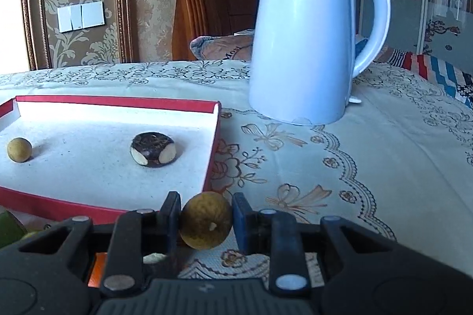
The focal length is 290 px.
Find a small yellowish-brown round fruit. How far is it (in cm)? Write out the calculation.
Position in the image: (206, 214)
Edges: (205, 191), (205, 249)
Size in pixels = 249 − 191 = 58 px
Actual size ≈ 2.6 cm
Distance = focal length × actual size ÷ size in pixels = 290 × 2.6 ÷ 58 = 13.0 cm
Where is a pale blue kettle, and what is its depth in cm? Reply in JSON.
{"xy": [304, 63], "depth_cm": 35.0}
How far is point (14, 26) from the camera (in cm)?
78.4
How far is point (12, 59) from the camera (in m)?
0.826
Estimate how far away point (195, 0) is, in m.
1.164
